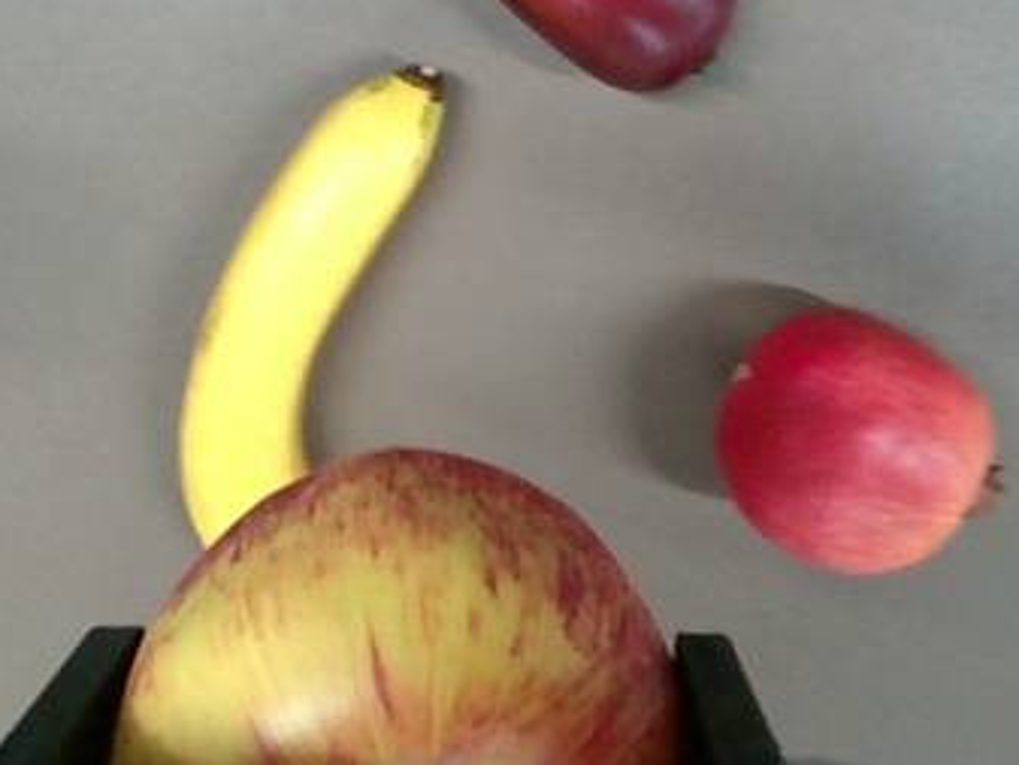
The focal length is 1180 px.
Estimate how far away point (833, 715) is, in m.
0.42
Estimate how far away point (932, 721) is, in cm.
42.1
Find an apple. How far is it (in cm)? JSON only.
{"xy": [397, 730], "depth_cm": 12.1}
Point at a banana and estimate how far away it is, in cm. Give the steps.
Position in the image: (297, 306)
Edge pixels: (197, 536), (384, 74)
Size in pixels = sqrt((384 - 197)^2 + (536 - 74)^2) = 498 px
Physical size ≈ 15.8 cm
Distance from the camera = focal length * physical size / size in pixels = 1180 * 15.8 / 498 = 37.4 cm
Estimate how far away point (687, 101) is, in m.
0.37
